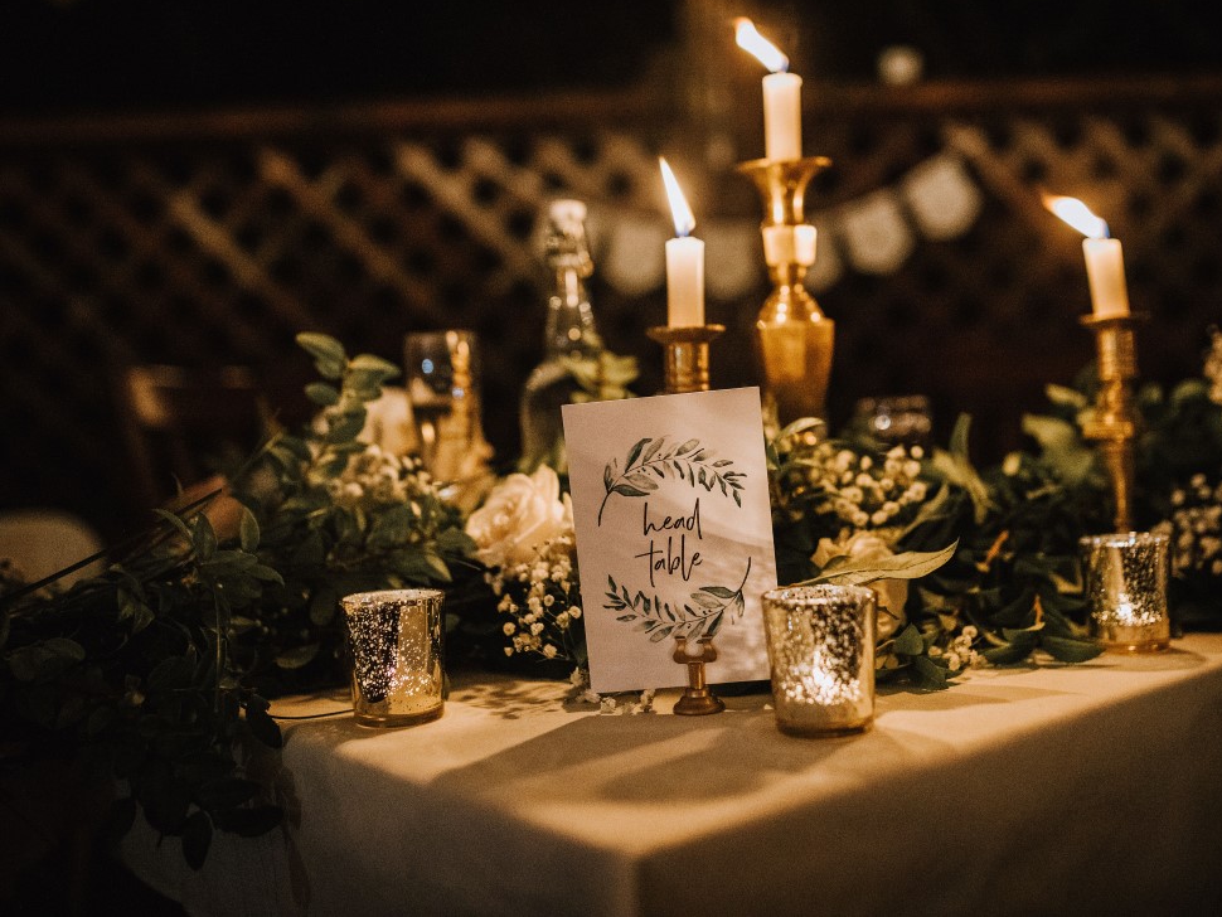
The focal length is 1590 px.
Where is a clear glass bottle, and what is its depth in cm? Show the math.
Pixel: (558, 340)
Endpoints: (542, 462), (578, 202)
Apparent size = √((578 − 542)² + (462 − 202)²) = 262 px
Physical size ≈ 18.4 cm
Distance = focal length × physical size ÷ apparent size = 1590 × 18.4 ÷ 262 = 111.7 cm
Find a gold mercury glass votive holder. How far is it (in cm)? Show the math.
Pixel: (822, 658)
Endpoints: (816, 585), (828, 736)
Apparent size = √((828 − 816)² + (736 − 585)²) = 151 px
Physical size ≈ 7.3 cm
Distance = focal length × physical size ÷ apparent size = 1590 × 7.3 ÷ 151 = 76.9 cm
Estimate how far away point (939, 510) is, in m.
0.967
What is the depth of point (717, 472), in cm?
83.8
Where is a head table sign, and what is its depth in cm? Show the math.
Pixel: (670, 534)
Endpoints: (668, 396), (677, 684)
Apparent size = √((677 − 668)² + (684 − 396)²) = 288 px
Physical size ≈ 15.2 cm
Distance = focal length × physical size ÷ apparent size = 1590 × 15.2 ÷ 288 = 83.9 cm
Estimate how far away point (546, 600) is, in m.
0.885
